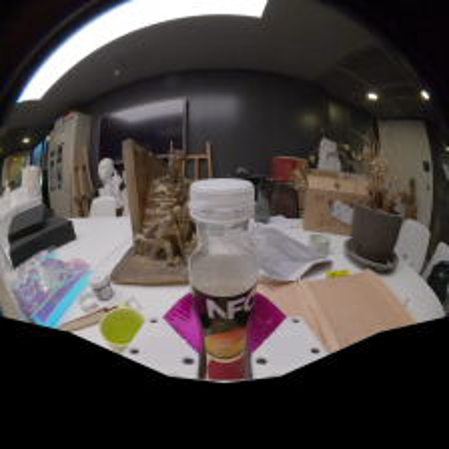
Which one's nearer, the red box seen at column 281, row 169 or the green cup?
green cup
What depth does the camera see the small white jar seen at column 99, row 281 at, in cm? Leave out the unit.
31.1
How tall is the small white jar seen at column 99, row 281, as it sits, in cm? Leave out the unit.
6.0
